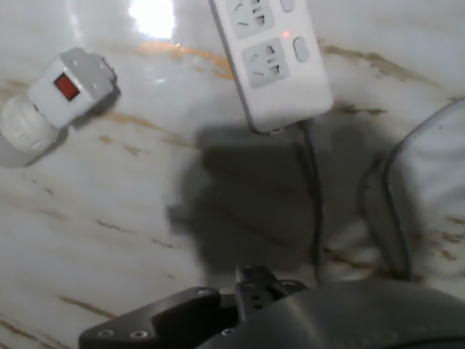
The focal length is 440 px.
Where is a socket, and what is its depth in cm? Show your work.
Pixel: (263, 56)
Opposite edges: (259, 44), (271, 82)
Span in pixels = √((271 - 259)² + (82 - 44)²) = 40 px
Actual span ≈ 3.3 cm
Distance = focal length · actual span / span in pixels = 440 · 3.3 / 40 = 36.3 cm
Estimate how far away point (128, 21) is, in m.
0.386
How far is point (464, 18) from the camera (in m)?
0.390
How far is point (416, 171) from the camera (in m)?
0.424
